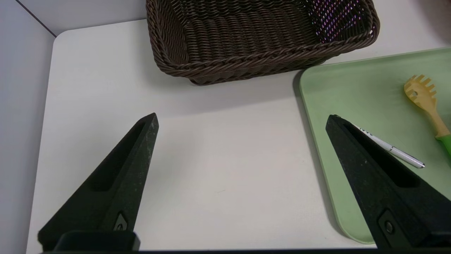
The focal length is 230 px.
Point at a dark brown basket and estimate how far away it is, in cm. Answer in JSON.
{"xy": [223, 41], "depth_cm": 40.0}
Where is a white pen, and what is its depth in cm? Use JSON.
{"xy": [417, 162], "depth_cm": 32.0}
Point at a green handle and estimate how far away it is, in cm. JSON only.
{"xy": [445, 139], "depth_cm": 32.5}
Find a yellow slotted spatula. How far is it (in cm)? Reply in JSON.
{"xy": [420, 94], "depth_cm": 35.0}
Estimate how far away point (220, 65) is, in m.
0.278
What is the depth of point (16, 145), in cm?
33.0
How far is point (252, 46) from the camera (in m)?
0.395
